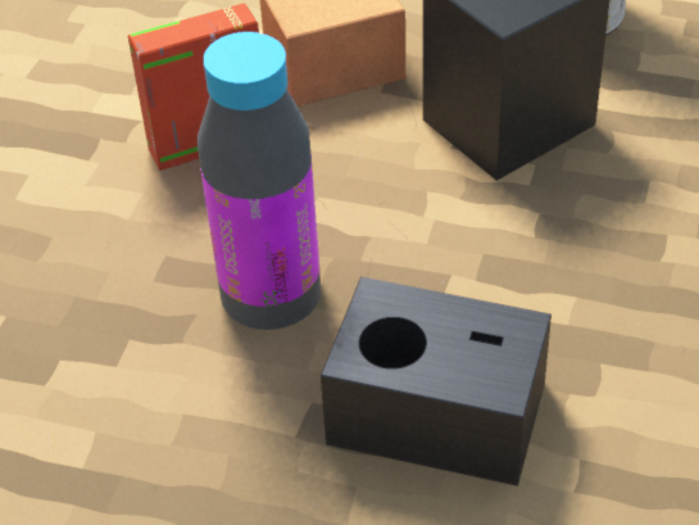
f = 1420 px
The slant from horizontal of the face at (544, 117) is 90°.
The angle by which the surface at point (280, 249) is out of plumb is 0°.
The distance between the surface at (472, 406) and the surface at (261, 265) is 11.2 centimetres.
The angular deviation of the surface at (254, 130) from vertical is 19°.
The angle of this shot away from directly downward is 43°.
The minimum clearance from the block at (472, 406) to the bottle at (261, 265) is 3.0 centimetres.
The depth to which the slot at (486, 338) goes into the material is 0.4 centimetres.
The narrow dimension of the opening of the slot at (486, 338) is 0.5 centimetres.
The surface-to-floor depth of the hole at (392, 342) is 2.7 centimetres.
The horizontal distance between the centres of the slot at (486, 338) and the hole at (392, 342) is 3.6 centimetres.
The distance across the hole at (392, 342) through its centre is 2.6 centimetres.
